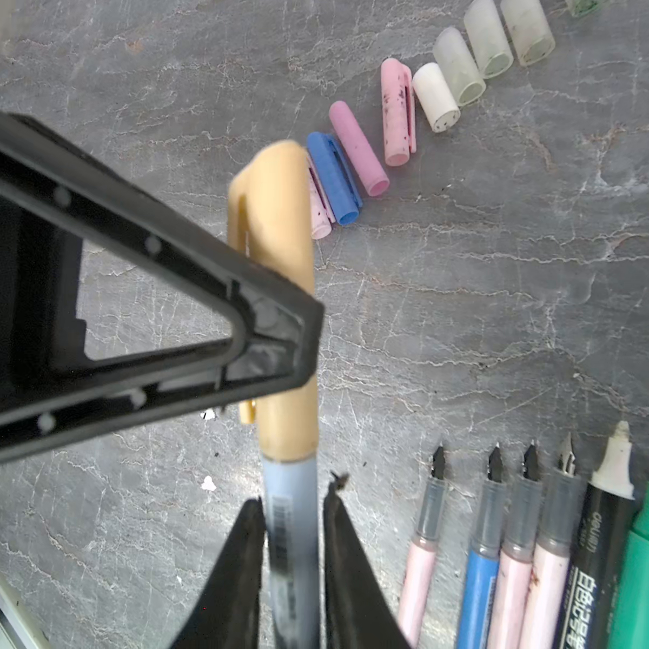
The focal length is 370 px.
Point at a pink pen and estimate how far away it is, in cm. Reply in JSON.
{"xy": [346, 127], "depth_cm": 21.3}
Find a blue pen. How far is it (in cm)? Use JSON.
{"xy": [324, 150], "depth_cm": 22.2}
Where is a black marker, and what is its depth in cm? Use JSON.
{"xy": [591, 589], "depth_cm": 14.5}
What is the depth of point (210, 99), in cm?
28.0
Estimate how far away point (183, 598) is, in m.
0.230
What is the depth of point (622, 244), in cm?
16.4
